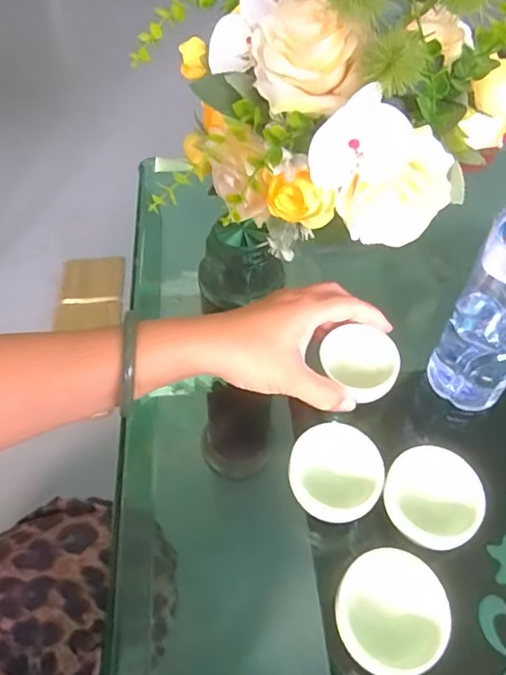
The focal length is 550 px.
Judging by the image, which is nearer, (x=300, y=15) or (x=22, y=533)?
(x=300, y=15)

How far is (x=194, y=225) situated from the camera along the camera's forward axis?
73.8cm

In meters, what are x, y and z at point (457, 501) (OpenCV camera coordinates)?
(0.125, 0.098, 0.342)

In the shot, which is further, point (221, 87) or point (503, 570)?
point (503, 570)

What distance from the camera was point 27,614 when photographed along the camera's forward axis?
15.92 inches

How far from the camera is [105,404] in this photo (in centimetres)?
35.9

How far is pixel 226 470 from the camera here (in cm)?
83.4

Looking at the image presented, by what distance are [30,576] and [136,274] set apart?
29.4 cm

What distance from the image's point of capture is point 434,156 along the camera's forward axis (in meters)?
0.357

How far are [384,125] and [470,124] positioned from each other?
0.424 feet

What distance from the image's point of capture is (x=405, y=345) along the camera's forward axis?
0.621m

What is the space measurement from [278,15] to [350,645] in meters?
0.358

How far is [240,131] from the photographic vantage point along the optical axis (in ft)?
1.173

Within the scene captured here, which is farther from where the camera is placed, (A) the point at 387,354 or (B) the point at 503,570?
(B) the point at 503,570

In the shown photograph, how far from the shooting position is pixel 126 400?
0.356 metres

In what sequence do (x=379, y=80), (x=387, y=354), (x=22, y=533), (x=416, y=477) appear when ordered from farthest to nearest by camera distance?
(x=22, y=533) → (x=387, y=354) → (x=416, y=477) → (x=379, y=80)

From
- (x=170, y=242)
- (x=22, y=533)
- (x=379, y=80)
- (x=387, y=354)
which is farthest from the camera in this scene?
(x=170, y=242)

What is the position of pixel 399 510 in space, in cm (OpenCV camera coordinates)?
(8.9, 10.2, 33.9)

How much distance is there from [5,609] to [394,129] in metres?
0.418

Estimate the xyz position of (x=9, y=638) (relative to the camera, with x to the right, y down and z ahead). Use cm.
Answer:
(-16.1, 19.8, 39.7)

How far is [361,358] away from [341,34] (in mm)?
222

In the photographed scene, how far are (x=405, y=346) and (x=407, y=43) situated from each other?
1.237 feet

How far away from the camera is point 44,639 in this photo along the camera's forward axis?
40.2 cm
